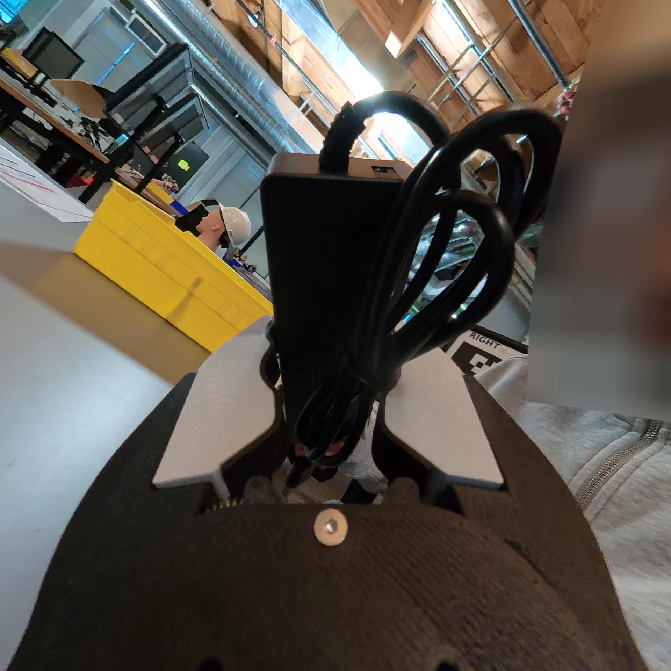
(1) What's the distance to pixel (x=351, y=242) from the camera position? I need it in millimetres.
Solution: 82mm
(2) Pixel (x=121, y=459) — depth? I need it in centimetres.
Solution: 7cm
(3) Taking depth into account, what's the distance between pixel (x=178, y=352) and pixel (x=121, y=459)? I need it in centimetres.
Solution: 31cm
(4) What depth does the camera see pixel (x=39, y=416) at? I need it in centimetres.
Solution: 15cm
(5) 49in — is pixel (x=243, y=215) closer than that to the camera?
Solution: no
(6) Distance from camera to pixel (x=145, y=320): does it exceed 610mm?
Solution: no
